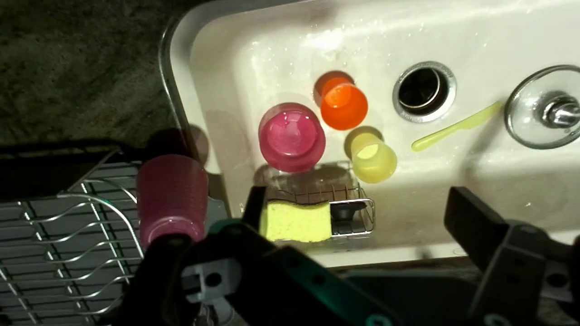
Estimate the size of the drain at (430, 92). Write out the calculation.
Real span ~ 11.2 cm
Edges: (393, 92), (456, 92)
Span in pixels = 456 - 393 = 63 px
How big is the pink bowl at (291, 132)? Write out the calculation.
Real span ~ 13.1 cm
Edges: (286, 102), (297, 171)
Span in pixels = sqrt((297 - 286)**2 + (171 - 102)**2) = 70 px
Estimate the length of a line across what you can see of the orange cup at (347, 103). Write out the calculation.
Real span ~ 7.5 cm
Edges: (321, 103), (367, 103)
Span in pixels = 367 - 321 = 46 px
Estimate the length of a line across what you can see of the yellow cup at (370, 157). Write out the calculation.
Real span ~ 7.7 cm
Edges: (356, 175), (384, 142)
Span in pixels = sqrt((384 - 356)**2 + (175 - 142)**2) = 43 px
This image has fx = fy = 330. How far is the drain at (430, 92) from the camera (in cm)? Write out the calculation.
Distance from the camera = focal length * real span / span in pixels = 330 * 11.2 / 63 = 58.7 cm
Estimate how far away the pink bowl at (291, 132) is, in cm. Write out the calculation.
Distance from the camera = focal length * real span / span in pixels = 330 * 13.1 / 70 = 61.8 cm
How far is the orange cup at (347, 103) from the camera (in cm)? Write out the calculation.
Distance from the camera = focal length * real span / span in pixels = 330 * 7.5 / 46 = 53.8 cm
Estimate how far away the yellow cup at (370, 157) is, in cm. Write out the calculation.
Distance from the camera = focal length * real span / span in pixels = 330 * 7.7 / 43 = 59.1 cm
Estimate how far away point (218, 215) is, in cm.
43.9
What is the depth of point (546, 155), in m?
0.65
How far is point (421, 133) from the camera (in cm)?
63.5
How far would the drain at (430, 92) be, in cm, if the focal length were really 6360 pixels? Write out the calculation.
Distance from the camera = focal length * real span / span in pixels = 6360 * 11.2 / 63 = 1130.7 cm
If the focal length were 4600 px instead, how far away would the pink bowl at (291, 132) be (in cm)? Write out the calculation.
Distance from the camera = focal length * real span / span in pixels = 4600 * 13.1 / 70 = 860.9 cm
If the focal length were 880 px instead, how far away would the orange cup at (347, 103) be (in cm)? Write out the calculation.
Distance from the camera = focal length * real span / span in pixels = 880 * 7.5 / 46 = 143.5 cm
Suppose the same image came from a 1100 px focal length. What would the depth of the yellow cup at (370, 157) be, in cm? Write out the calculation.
Distance from the camera = focal length * real span / span in pixels = 1100 * 7.7 / 43 = 197.0 cm
